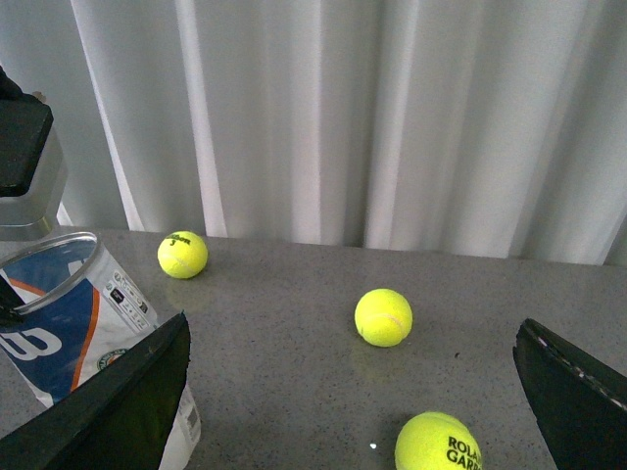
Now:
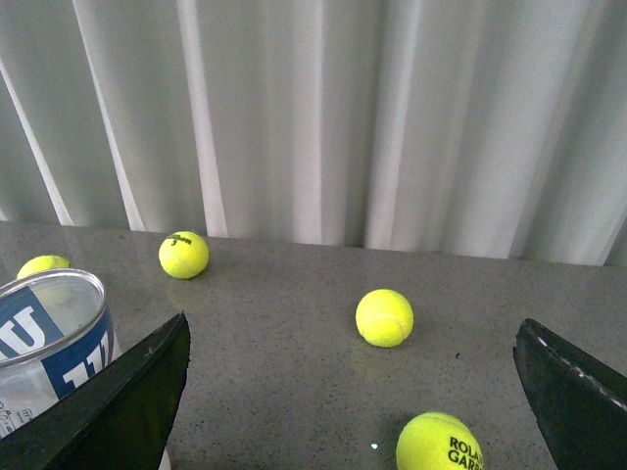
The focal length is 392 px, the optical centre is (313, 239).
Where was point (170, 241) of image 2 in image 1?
[169, 241]
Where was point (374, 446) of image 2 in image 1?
[373, 445]
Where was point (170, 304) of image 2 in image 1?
[169, 303]
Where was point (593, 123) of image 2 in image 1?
[592, 122]
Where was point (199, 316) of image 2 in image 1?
[198, 316]
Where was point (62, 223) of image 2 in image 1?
[61, 224]
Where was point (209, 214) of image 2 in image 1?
[208, 214]
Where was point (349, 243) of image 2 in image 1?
[348, 242]
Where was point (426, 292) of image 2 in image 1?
[425, 291]
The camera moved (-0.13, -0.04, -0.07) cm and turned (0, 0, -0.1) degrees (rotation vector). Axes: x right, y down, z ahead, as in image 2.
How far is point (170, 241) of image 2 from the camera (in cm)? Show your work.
In image 1: (169, 241)
Lens distortion: small
With the camera's turn undone = (169, 241) rotated by (0, 0, 0.1) degrees = (169, 241)
Parallax in x = 169 − 170 = -1 px, too small to triangulate
Depth ≈ 55.1 cm
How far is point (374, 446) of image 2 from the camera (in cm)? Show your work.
In image 1: (373, 445)
Lens distortion: small
With the camera's turn undone = (373, 445) rotated by (0, 0, 0.1) degrees = (373, 445)
Parallax in x = 373 − 374 = -1 px, too small to triangulate
Depth ≈ 35.9 cm
